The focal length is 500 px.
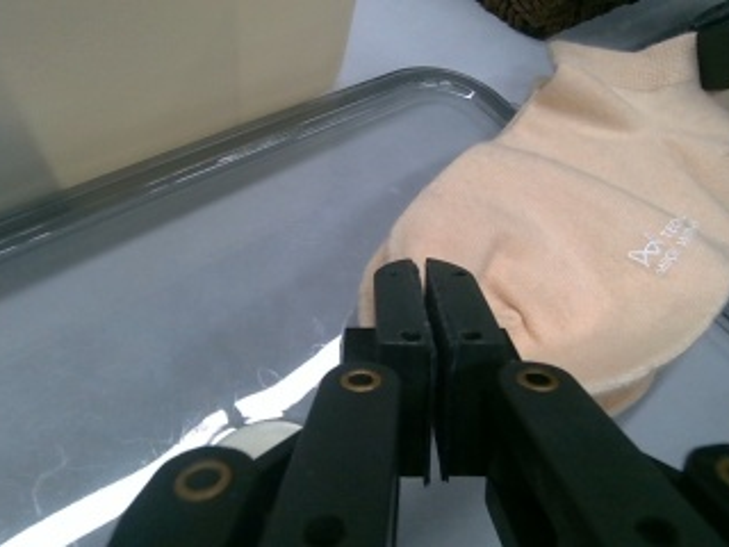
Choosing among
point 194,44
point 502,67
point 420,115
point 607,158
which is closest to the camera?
point 194,44

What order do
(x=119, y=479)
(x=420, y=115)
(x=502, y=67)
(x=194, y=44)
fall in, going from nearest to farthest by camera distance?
(x=119, y=479) < (x=194, y=44) < (x=420, y=115) < (x=502, y=67)

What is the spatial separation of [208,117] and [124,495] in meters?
0.108

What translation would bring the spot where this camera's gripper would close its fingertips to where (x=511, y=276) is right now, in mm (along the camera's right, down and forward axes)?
(27, -7, 12)

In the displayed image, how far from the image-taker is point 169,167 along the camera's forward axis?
154 millimetres

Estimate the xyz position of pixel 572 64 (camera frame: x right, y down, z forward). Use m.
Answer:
(0.076, -0.076, 0.178)

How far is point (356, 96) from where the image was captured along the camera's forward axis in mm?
186

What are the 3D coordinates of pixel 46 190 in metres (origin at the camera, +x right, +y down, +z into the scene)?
(-0.089, -0.023, 0.138)

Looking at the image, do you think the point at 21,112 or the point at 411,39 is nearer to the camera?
the point at 21,112

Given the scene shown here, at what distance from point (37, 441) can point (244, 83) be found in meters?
0.112

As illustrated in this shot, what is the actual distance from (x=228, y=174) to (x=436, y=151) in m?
0.074

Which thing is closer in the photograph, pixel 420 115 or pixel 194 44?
pixel 194 44

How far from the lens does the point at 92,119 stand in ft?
0.426

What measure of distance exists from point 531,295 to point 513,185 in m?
0.037

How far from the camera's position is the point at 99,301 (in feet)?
0.431

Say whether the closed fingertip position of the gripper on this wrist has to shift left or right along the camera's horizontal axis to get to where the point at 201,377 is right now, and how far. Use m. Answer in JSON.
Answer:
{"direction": "left", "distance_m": 0.052}

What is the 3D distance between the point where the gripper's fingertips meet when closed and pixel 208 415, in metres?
0.056

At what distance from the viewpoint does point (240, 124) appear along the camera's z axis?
0.546 ft

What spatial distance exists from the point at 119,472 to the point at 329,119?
0.421 ft

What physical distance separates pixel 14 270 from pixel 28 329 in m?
0.019

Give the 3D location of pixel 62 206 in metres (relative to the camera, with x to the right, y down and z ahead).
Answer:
(-0.086, -0.019, 0.140)

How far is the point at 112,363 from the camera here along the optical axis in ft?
0.406

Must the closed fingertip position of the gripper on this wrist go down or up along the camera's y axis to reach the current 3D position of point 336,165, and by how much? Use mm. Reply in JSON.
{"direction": "up", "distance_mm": 44}

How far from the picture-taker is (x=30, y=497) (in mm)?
106

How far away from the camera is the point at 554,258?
129 millimetres

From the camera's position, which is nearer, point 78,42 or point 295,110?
point 78,42

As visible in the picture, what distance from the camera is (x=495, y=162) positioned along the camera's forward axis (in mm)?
147
